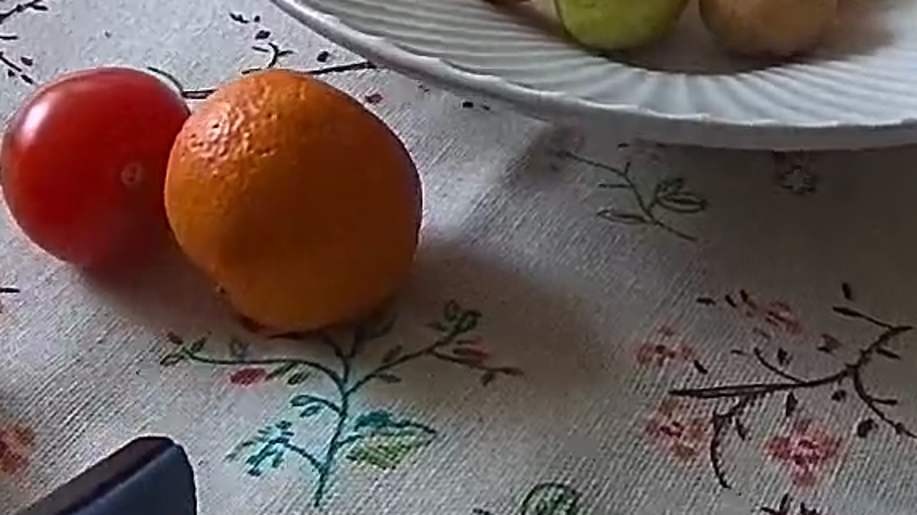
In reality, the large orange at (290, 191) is 42 millimetres wide.
